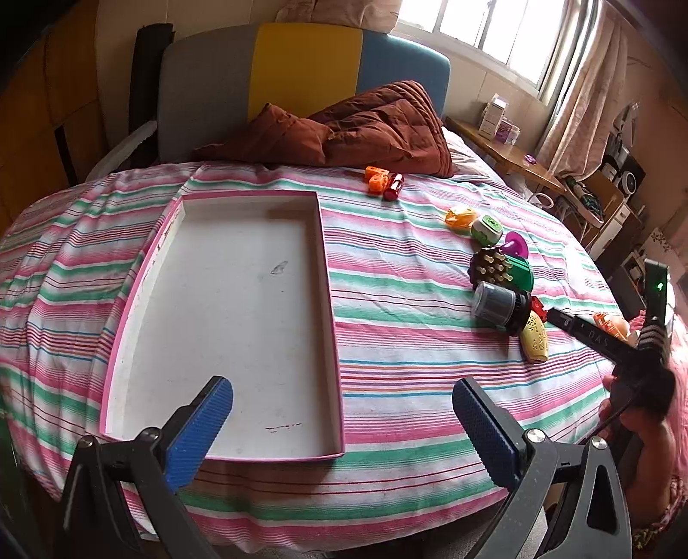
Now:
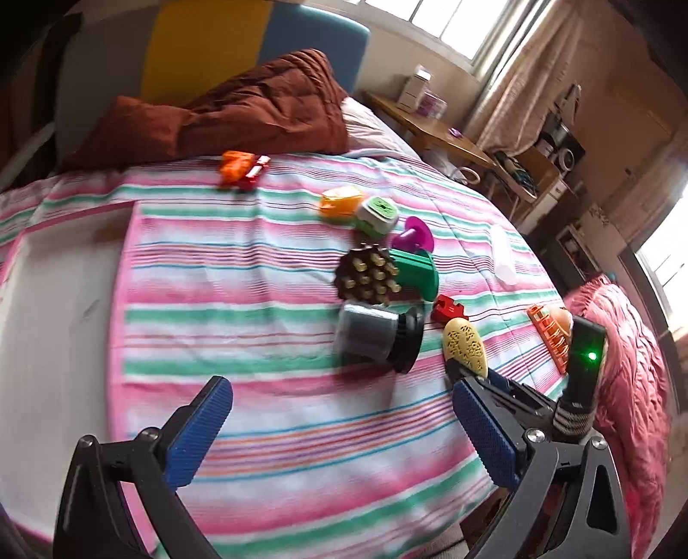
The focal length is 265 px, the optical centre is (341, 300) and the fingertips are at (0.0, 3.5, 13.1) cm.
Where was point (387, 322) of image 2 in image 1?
[509, 296]
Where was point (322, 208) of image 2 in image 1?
[447, 220]
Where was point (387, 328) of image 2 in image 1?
[509, 301]
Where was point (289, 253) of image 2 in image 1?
[432, 249]
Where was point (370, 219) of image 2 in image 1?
[485, 230]
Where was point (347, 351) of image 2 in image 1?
[481, 316]
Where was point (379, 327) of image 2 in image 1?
[505, 299]
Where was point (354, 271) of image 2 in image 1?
[485, 263]
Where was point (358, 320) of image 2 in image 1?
[492, 293]
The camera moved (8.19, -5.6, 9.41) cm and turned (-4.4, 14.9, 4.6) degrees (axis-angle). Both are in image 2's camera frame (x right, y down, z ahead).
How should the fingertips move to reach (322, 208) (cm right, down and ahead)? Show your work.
Match in image 1: (447, 220)
Lens distortion: too large to triangulate
Depth ≈ 32.9 cm
Right of the camera ≈ -2.5 cm
Down from the camera ≈ -11.9 cm
Offset = (right, down, depth) − fingertips = (-2.5, -11.9, 32.9) − (0.0, 3.5, 13.1) = (-2.5, -15.4, 19.8) cm
If I closed now, would that point be between the fingertips? no
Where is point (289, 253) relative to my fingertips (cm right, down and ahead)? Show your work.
Match in image 1: (432, 249)
Lens distortion: too large to triangulate
Depth ≈ 27.0 cm
Right of the camera ≈ -5.4 cm
Down from the camera ≈ -4.9 cm
Offset = (right, down, depth) − fingertips = (-5.4, -4.9, 27.0) − (0.0, 3.5, 13.1) = (-5.4, -8.4, 13.9) cm
If I closed now, would that point be between the fingertips? no
